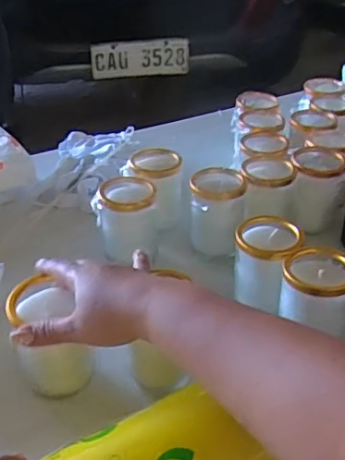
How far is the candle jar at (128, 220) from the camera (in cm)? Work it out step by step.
Edges: (124, 176), (124, 264)
Physical size ≈ 10.6 cm
Size in the image = 264 − 176 = 88 px
Focal length ≈ 540 px
Distance = focal length × physical size ÷ size in the image = 540 × 10.6 ÷ 88 = 65.0 cm
